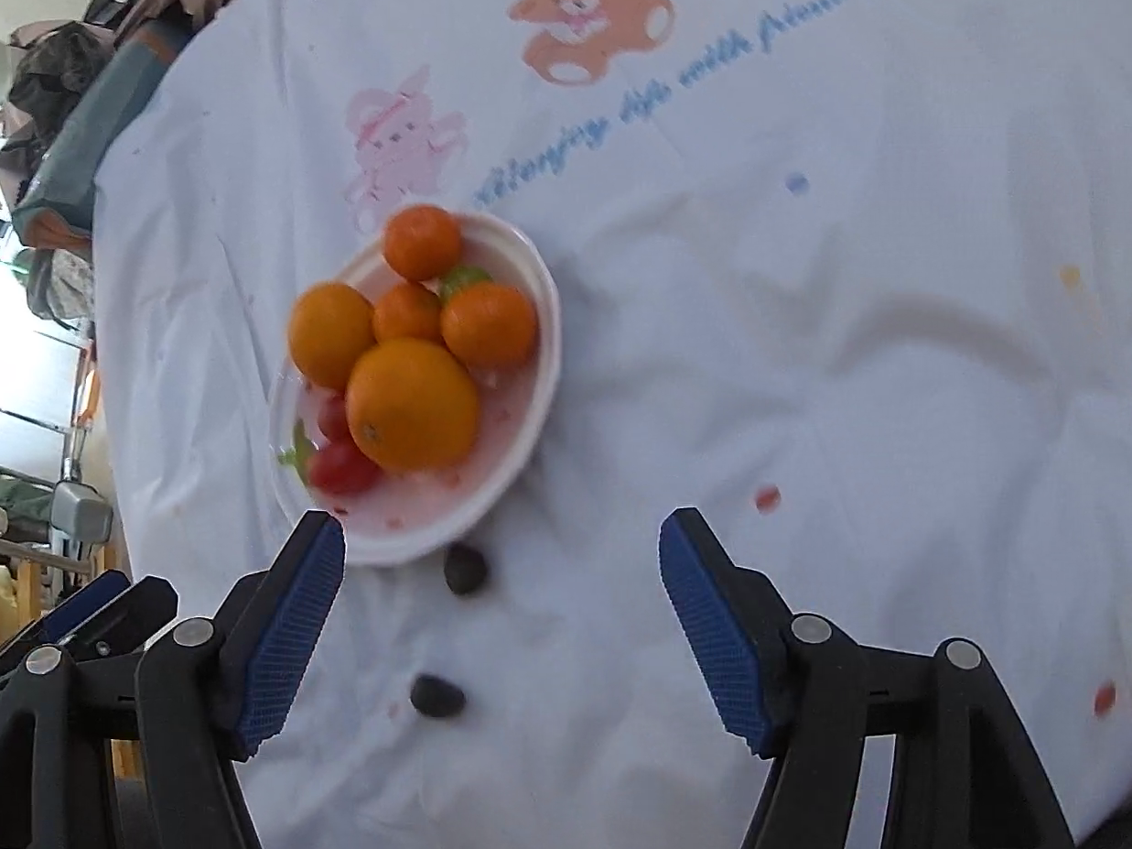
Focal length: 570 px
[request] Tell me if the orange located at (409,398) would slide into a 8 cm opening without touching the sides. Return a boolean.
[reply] True
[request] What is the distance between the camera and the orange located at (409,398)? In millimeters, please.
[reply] Close to 243 mm.
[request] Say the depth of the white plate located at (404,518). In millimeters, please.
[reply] I'd say 272 mm.
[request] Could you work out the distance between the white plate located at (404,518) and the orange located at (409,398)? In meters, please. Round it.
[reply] approx 0.07 m
